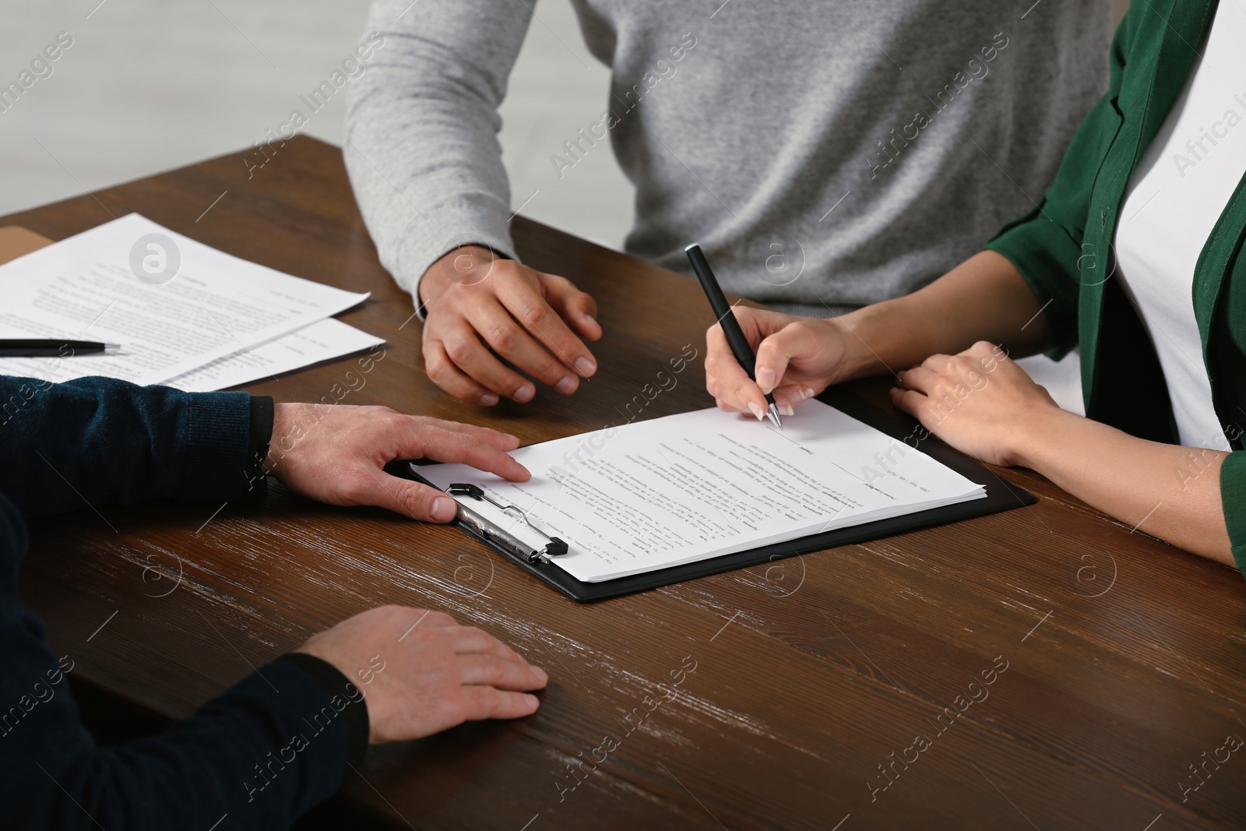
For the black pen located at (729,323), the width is 10 mm.
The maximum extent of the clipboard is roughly 318 mm.
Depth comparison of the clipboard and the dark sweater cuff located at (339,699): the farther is the clipboard.
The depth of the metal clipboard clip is 910 mm.
